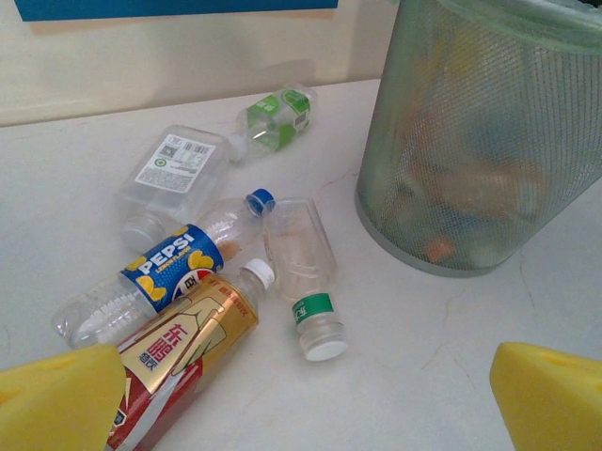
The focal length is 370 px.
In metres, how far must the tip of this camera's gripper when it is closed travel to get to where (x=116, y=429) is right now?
0.207

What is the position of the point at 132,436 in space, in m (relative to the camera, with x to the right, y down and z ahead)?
(-0.110, 0.137, 0.237)

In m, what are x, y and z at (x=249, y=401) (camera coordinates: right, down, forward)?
(-0.044, 0.150, 0.312)

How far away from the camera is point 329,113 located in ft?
1.991

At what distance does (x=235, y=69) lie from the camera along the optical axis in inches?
22.73

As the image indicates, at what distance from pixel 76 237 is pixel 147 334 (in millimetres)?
188

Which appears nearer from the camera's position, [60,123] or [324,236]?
[324,236]

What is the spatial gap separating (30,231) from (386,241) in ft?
1.275

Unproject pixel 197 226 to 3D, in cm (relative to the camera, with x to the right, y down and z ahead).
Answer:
(-9.9, 0.2, 35.1)

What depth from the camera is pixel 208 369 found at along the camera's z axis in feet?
0.922

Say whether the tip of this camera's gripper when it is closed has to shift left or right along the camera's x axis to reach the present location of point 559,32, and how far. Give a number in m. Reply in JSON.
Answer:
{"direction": "right", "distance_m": 0.147}

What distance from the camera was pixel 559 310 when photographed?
1.346ft

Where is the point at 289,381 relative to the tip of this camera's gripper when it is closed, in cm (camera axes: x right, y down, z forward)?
(-1.2, 10.3, 23.3)

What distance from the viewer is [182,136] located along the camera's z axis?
17.36 inches

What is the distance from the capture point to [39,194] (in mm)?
424

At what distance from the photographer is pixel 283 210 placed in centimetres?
39.1

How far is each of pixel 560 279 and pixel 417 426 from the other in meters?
0.268

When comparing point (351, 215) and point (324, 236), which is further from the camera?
point (351, 215)

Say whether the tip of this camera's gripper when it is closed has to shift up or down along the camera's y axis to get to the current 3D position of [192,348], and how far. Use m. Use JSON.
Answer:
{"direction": "down", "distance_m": 0.056}

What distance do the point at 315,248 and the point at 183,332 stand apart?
0.144 meters

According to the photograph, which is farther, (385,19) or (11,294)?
(385,19)

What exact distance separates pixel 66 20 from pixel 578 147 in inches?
21.55

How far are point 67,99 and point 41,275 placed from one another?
27.2 centimetres

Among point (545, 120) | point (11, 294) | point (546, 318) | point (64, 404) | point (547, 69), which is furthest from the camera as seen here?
point (546, 318)

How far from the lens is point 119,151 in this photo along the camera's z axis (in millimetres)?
486

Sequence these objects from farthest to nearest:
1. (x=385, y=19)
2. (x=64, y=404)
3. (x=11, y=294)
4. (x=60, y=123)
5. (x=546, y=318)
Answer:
1. (x=385, y=19)
2. (x=60, y=123)
3. (x=546, y=318)
4. (x=11, y=294)
5. (x=64, y=404)

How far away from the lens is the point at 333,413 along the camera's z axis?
12.35 inches
